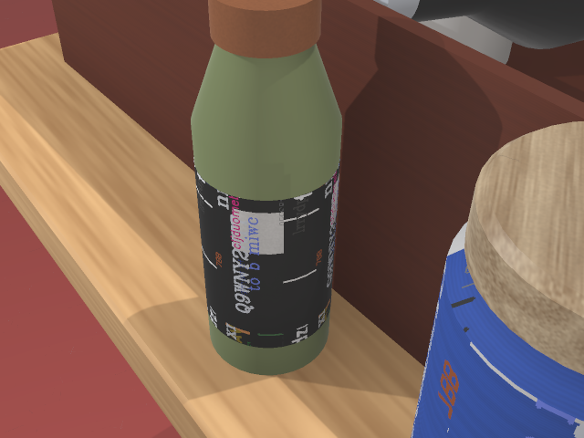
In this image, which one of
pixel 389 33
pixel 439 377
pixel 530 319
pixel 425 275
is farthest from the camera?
pixel 425 275

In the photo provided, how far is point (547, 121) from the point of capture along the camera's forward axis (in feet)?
0.597

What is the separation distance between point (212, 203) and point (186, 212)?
4.44 inches

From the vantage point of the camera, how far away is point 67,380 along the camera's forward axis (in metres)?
1.294

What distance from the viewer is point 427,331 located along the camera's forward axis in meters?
0.258

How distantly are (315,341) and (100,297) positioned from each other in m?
0.091

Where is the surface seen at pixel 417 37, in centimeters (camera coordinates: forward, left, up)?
(20.5, -3.4, 4.9)

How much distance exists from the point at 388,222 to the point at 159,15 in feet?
0.465

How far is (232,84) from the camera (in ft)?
0.655

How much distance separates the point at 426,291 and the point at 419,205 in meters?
0.033

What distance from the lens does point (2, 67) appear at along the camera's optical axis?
428 millimetres

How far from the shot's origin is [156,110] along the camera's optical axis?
0.361 metres

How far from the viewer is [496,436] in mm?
129

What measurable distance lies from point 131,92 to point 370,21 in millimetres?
189

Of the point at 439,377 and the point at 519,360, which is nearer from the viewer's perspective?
the point at 519,360

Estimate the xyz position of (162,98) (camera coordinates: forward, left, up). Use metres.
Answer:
(0.349, 0.060, 0.056)

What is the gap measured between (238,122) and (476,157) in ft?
0.216

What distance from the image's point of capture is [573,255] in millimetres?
113

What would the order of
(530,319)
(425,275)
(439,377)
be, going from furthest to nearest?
(425,275) > (439,377) > (530,319)

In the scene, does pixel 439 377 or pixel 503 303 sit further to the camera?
pixel 439 377

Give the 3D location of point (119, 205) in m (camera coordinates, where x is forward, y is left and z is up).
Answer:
(0.336, 0.077, 0.006)

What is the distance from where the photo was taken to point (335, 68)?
239 mm
